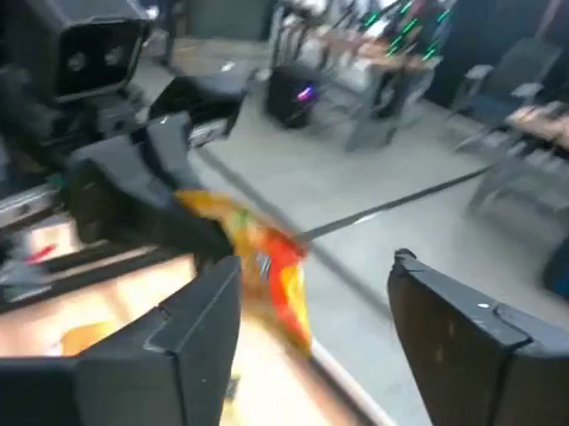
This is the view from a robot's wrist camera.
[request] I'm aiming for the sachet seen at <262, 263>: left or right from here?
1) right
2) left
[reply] 2
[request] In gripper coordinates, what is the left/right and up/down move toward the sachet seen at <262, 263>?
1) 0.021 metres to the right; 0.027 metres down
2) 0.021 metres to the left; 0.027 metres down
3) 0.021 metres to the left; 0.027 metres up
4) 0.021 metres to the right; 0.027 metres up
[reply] 2
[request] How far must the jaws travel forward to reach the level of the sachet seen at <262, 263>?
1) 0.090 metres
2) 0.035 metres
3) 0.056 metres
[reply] 3
